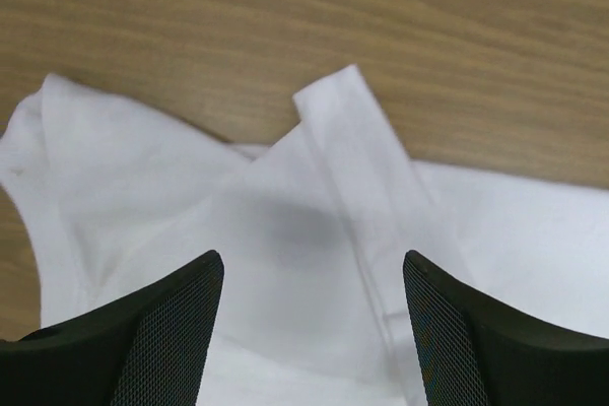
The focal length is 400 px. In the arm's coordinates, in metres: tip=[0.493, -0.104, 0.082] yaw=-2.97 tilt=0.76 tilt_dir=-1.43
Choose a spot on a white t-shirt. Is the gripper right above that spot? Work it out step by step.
White t-shirt: at (123, 191)
Going straight down, the gripper lands at: (312, 232)
Error right in the image ≈ -0.096 m
Error up in the image ≈ 0.023 m
Image right, in the arm's axes = (cos(yaw), sin(yaw)) = (cos(-2.97), sin(-2.97)) = (-0.985, -0.171)
Image up, in the arm's axes = (-sin(yaw), cos(yaw)) = (0.171, -0.985)
Move = error right · image right + error up · image up = -0.096 · (-0.985, -0.171) + 0.023 · (0.171, -0.985) = (0.098, -0.006) m
Target = tip + move = (0.493, -0.104) + (0.098, -0.006) = (0.591, -0.110) m
Length of the move = √(0.098² + (-0.006)²) = 0.098 m
Lined up (within 0.02 m)? 0.098 ≥ 0.02, so no
